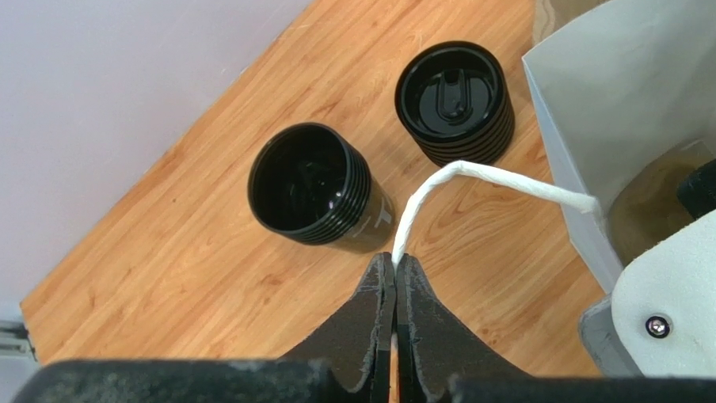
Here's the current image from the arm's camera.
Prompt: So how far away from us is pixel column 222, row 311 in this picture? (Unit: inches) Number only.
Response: 21.4

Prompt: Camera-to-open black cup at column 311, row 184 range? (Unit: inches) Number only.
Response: 17.3

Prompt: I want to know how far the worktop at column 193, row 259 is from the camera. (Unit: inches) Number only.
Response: 22.9

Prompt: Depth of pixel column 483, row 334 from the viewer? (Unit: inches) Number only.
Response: 16.6

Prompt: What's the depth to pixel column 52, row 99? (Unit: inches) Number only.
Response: 21.0

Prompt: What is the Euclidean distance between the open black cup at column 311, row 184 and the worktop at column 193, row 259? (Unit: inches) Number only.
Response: 8.5

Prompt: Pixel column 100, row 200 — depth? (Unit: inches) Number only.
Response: 25.5

